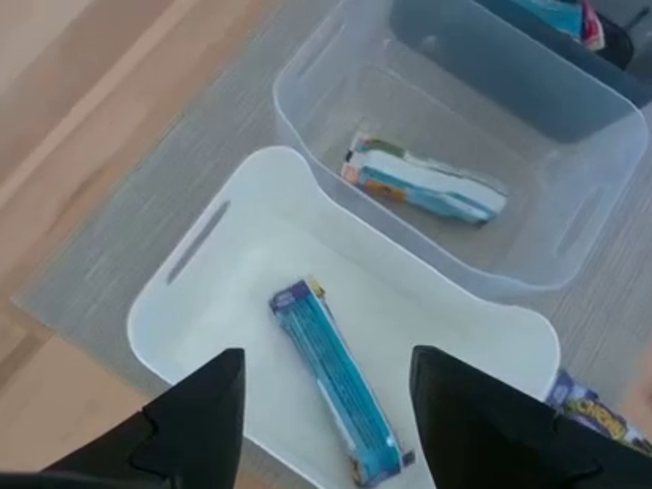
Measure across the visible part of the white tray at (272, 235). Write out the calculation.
Real span ≈ 15.0 cm
Opposite edges: (273, 455), (408, 253)
Apparent span = √((408 - 273)² + (455 - 253)²) = 243 px
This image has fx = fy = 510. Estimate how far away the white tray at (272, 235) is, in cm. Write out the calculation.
Depth = focal length × real span / apparent span = 510 × 15.0 / 243 = 31.5 cm
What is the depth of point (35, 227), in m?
0.341
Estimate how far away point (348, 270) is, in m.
0.351
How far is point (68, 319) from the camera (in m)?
0.329
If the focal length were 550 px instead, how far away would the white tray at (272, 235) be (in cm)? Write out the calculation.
Depth = focal length × real span / apparent span = 550 × 15.0 / 243 = 34.0 cm
